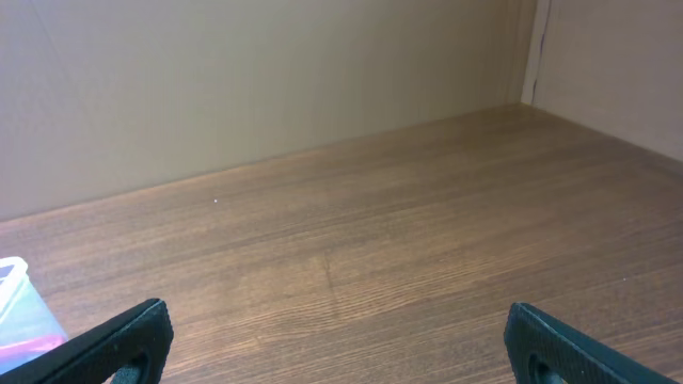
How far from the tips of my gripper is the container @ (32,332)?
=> I'd put it at 325 millimetres.
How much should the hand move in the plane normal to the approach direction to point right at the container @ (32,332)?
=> Move the gripper 253 millimetres left and 153 millimetres down.
